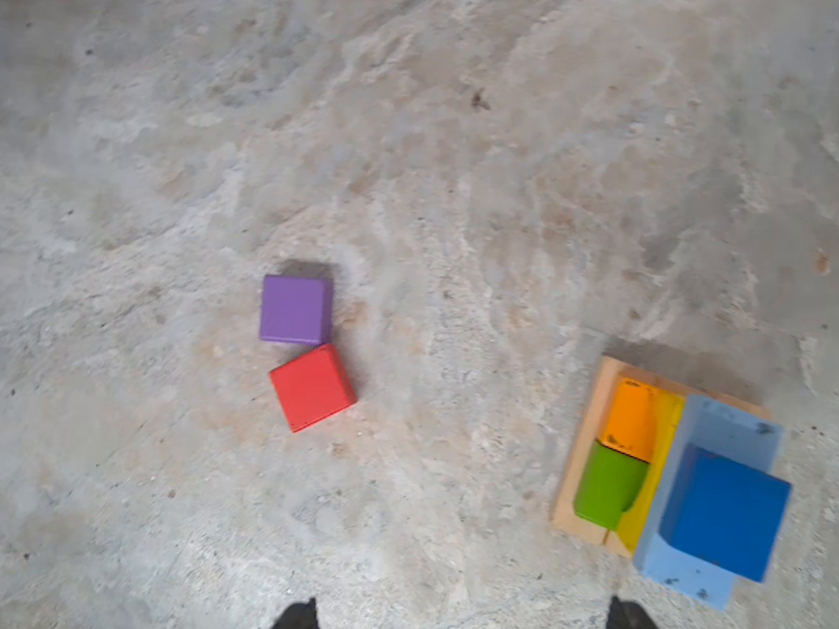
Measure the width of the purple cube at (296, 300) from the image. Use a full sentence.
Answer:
To grasp the purple cube at (296, 300), the gripper must open about 0.033 metres.
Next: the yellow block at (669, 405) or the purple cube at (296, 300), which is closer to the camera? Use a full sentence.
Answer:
Out of the yellow block at (669, 405) and the purple cube at (296, 300), closest to the camera is the yellow block.
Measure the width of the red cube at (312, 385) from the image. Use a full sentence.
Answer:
A grasp on the red cube at (312, 385) requires a jaw opening of about 0.033 metres.
